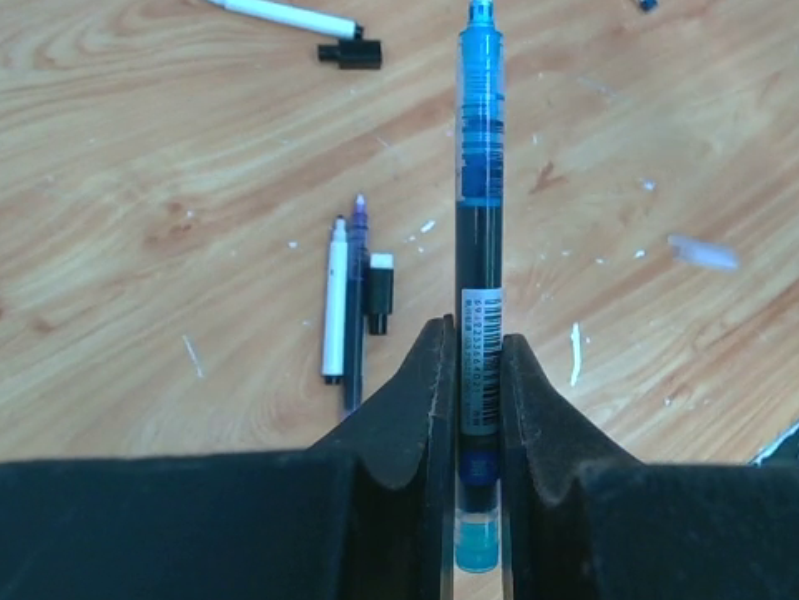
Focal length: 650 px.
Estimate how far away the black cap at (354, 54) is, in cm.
34.0
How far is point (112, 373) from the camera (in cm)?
29.5
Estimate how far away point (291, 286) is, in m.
0.323
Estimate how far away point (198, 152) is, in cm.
32.2
